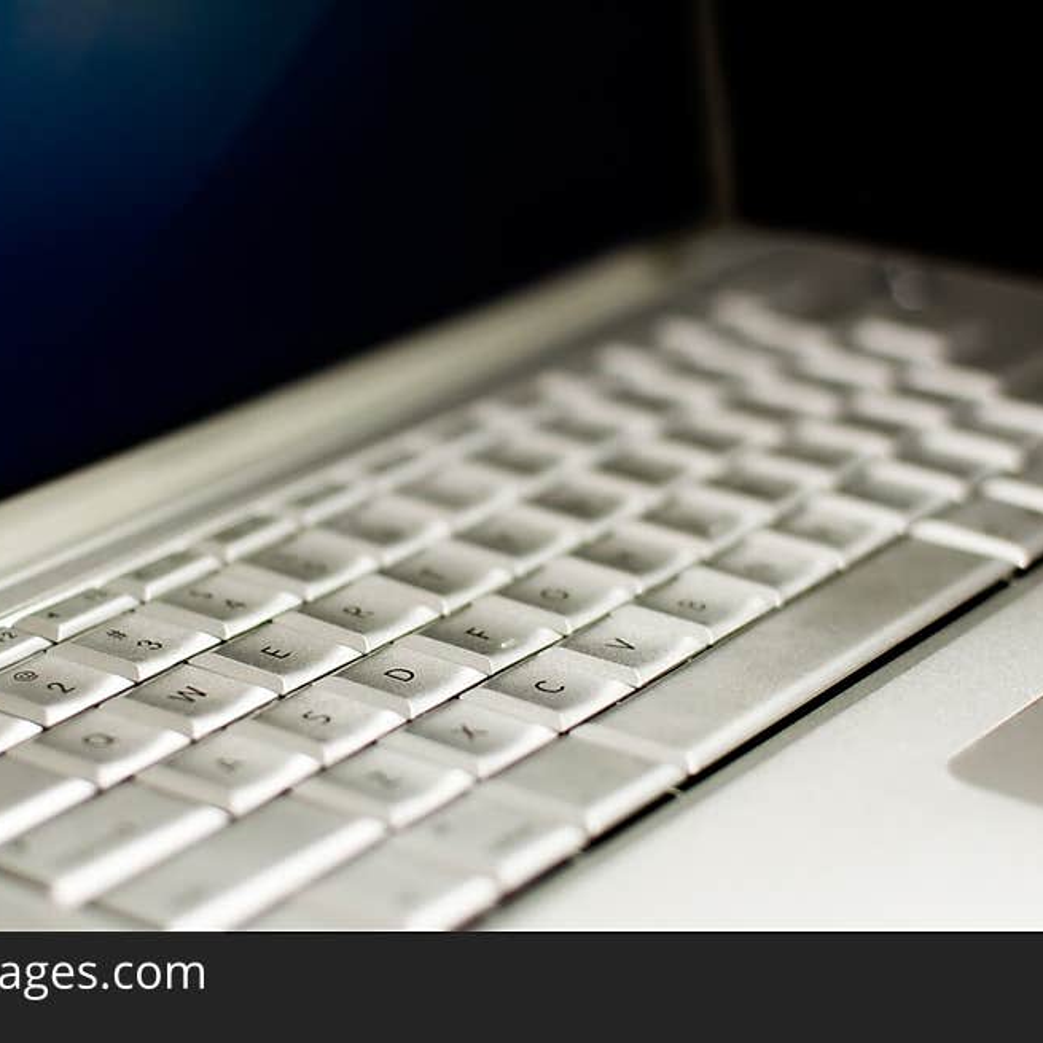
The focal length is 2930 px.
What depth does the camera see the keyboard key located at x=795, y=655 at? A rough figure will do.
That's 0.39 m.
